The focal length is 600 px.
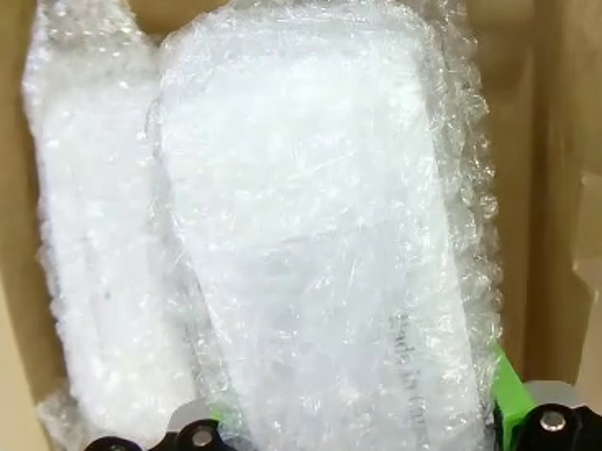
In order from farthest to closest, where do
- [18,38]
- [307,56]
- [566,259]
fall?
[18,38] → [566,259] → [307,56]

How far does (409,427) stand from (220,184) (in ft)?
0.186

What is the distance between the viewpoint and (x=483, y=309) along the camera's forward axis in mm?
106

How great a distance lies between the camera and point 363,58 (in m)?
0.092

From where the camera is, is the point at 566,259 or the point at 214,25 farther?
the point at 566,259

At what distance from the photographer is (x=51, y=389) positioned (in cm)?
21.2

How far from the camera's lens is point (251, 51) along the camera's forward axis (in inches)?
3.78

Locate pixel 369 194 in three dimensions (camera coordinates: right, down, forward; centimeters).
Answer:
(1.1, -0.5, 9.7)

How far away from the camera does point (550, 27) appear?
0.594 ft

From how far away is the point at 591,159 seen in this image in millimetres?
141

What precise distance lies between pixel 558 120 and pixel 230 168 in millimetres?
119

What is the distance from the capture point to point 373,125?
9.4 centimetres

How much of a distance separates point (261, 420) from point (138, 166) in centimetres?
9.3

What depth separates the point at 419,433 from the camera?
107mm

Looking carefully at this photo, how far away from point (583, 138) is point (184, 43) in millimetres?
105

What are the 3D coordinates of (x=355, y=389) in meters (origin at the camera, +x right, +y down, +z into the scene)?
(0.009, 0.030, 0.105)

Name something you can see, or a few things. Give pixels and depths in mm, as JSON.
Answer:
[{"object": "wrapped clock", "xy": [325, 256], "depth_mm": 100}, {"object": "cardboard box", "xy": [573, 94], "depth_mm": 150}]

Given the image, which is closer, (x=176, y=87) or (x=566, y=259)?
(x=176, y=87)
